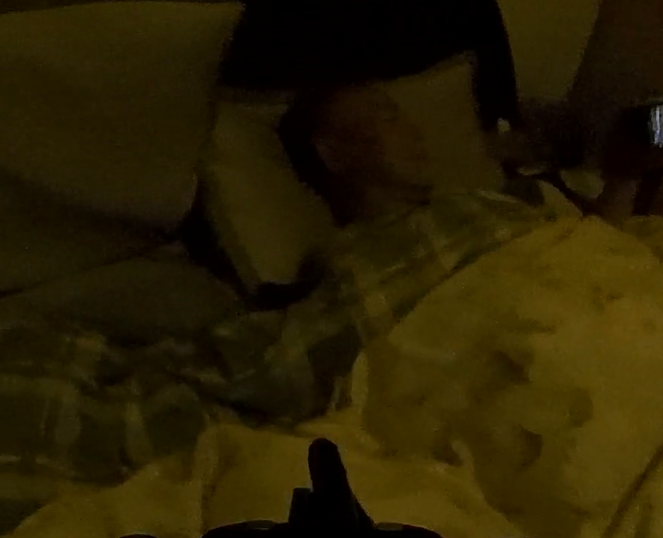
Q1. Compute the depth of the spot at pixel (167,408) in camera coordinates. No need to be exact.
A1. The spot at pixel (167,408) sits about 46 centimeters away.

Q2. camera to the rumpled pale blanket located at (580,367) distance pls
No need to be exact.
A2. Somewhere near 44 centimeters.

Q3. The spot at pixel (553,404) and the spot at pixel (47,366): distance? No need to be exact.
A3. 43 centimeters

